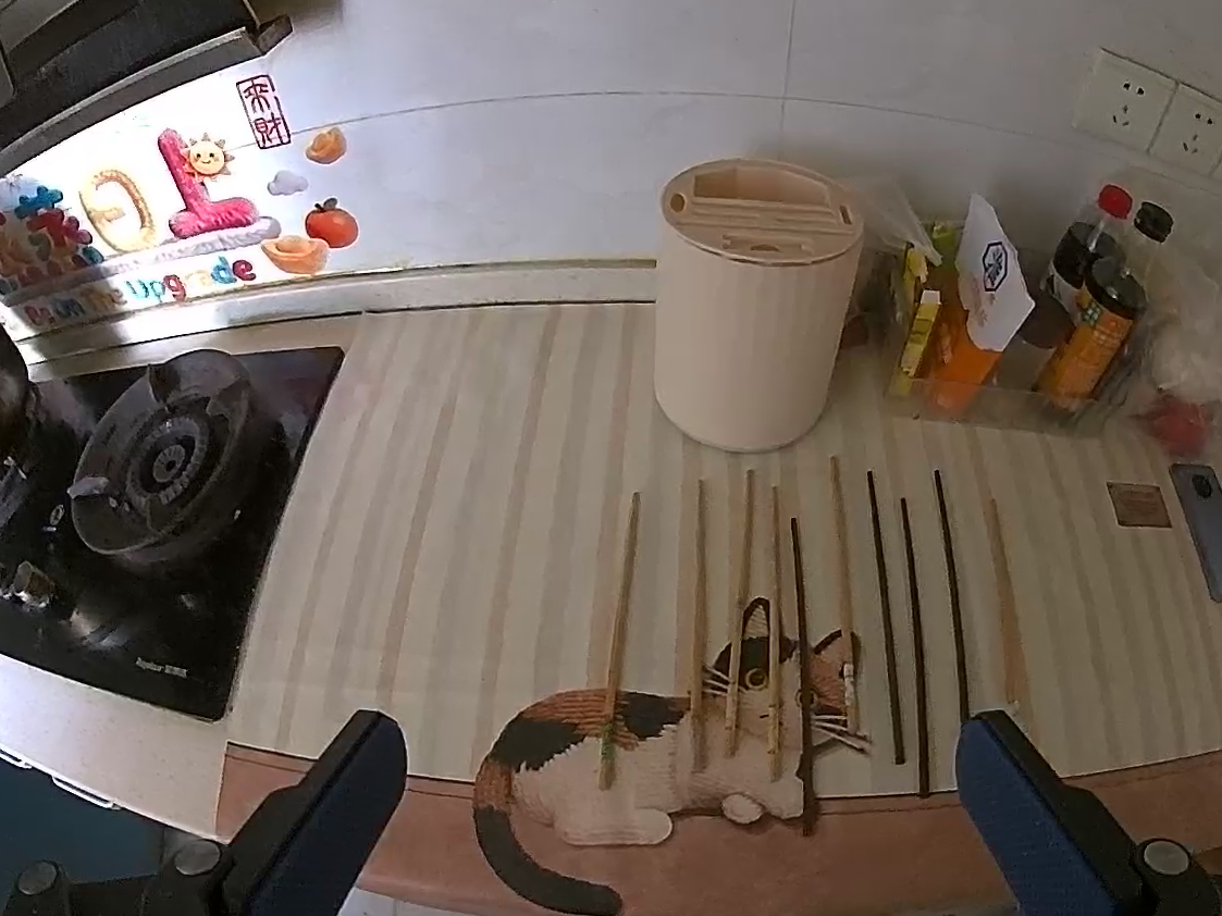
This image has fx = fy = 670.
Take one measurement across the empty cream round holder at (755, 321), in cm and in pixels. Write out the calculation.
Physical span ≈ 13.9 cm
Edge pixels: (655, 301), (848, 311)
Span in the image = √((848 − 655)² + (311 − 301)²) = 193 px
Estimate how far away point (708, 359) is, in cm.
47.1
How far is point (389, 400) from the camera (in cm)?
58.4
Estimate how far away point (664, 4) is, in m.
0.39
